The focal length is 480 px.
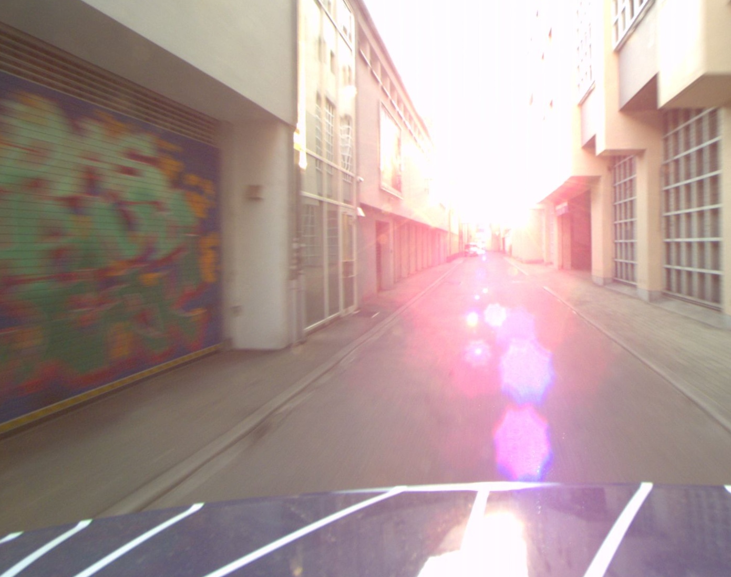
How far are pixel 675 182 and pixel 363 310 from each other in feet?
26.9

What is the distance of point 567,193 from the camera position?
18662 mm

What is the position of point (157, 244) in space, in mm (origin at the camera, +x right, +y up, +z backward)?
(-2319, 561, -6454)

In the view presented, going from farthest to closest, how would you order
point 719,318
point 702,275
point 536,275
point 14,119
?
point 536,275, point 702,275, point 719,318, point 14,119

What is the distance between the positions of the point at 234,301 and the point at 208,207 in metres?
1.41

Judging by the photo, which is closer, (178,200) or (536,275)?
(178,200)

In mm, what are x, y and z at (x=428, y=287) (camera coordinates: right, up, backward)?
(2561, 11, -18418)

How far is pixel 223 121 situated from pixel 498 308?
7.78 m

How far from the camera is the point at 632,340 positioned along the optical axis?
277 inches

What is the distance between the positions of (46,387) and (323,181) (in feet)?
18.0

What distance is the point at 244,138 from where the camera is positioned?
7512 mm

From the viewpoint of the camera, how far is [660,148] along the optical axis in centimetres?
962

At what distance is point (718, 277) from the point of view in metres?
7.25

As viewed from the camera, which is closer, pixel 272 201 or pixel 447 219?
pixel 272 201

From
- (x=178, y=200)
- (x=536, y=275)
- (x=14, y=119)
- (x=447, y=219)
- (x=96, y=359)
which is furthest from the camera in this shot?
(x=447, y=219)

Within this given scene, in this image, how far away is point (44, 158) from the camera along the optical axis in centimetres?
501

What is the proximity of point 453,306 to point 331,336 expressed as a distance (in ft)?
15.8

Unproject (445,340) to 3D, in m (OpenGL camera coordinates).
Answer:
(1.49, -0.91, -8.44)

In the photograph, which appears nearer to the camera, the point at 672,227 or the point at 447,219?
the point at 672,227

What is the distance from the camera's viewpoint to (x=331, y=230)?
1003 centimetres

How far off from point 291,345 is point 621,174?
11.3 meters

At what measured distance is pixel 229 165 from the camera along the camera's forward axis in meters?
7.59

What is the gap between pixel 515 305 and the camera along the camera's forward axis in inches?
478
